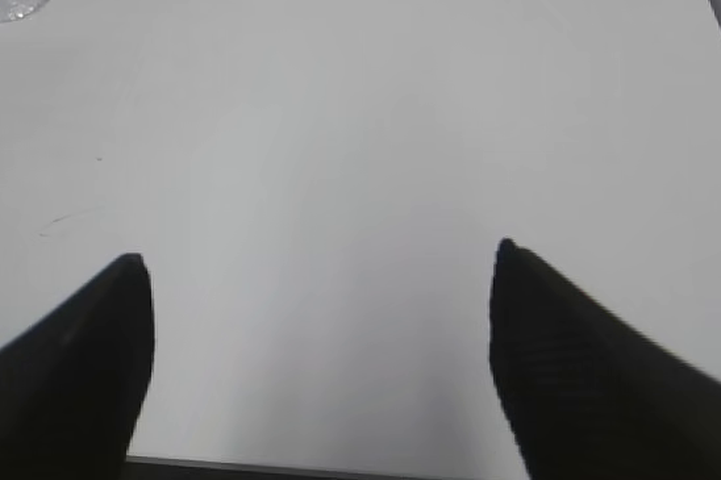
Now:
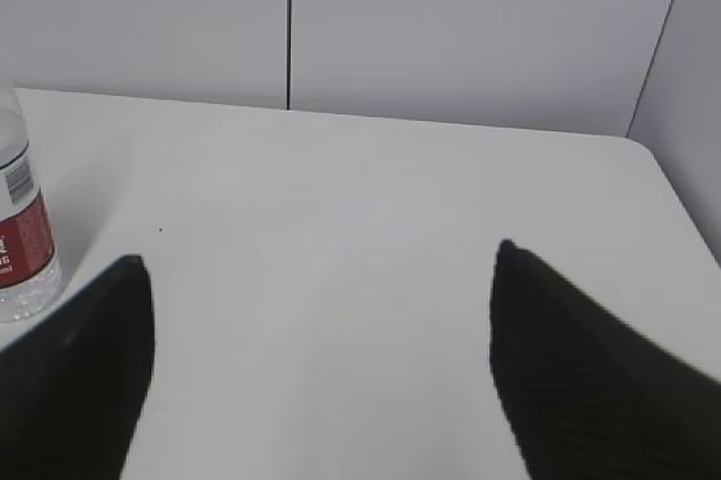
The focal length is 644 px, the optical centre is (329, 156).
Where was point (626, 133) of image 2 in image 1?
out of view
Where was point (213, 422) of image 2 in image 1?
[209, 101]
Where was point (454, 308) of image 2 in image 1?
[431, 5]
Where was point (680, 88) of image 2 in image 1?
out of view
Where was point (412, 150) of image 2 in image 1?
out of view
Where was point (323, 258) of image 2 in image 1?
out of view
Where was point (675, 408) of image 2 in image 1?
on the gripper
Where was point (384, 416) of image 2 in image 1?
[362, 94]
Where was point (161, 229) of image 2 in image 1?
out of view
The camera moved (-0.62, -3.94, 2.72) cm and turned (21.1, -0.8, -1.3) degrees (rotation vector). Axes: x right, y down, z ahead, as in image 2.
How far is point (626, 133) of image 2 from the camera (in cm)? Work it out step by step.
Match in image 1: out of view, so can't triangulate
Estimated depth ≈ 73.1 cm
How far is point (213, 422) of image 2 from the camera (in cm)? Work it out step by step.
Match in image 1: (209, 101)
Lens distortion: small
Without the rotation = (209, 101) rotated by (-21.1, 0.8, 1.3) degrees = (213, 340)
Shift in y = 340 − 422 = -82 px
Pixels from centre = 340 − 156 = 184 px
Depth = (focal length × move down − pixels from centre × move ahead) / shift = (644 × (-3.94) − 184 × 2.72) / (-82) = (-2537.36 − 500.48) / (-82) = -3037.84 / (-82) = 37.0 cm
